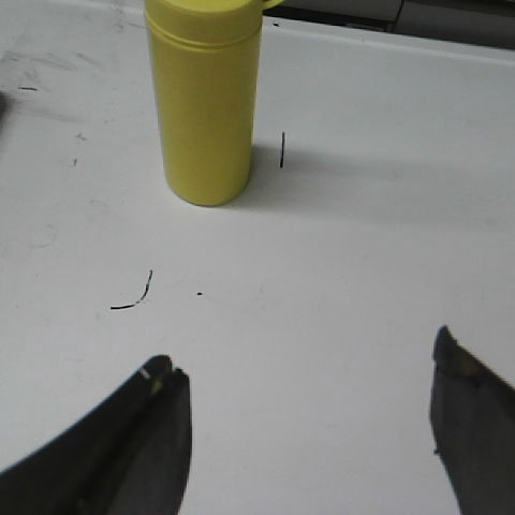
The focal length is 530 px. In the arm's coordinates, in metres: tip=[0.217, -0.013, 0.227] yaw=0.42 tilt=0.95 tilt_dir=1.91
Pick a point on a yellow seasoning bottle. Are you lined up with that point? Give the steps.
Yellow seasoning bottle: at (204, 40)
Spot straight below the gripper: below the image
Offset right in the image ≈ -0.043 m
Offset up in the image ≈ 0.198 m
Image right, in the arm's axes = (cos(yaw), sin(yaw)) = (cos(0.42), sin(0.42)) = (0.913, 0.408)
Image up, in the arm's axes = (-sin(yaw), cos(yaw)) = (-0.408, 0.913)
Move = offset right * image right + offset up * image up = -0.043 * (0.913, 0.408) + 0.198 * (-0.408, 0.913) = (-0.120, 0.163) m
Target = tip + move = (0.217, -0.013) + (-0.120, 0.163) = (0.097, 0.150) m
Distance to move = sqrt((-0.120)^2 + 0.163^2) = 0.202 m
Lined up (within 0.02 m)? 0.202 >= 0.02, so no
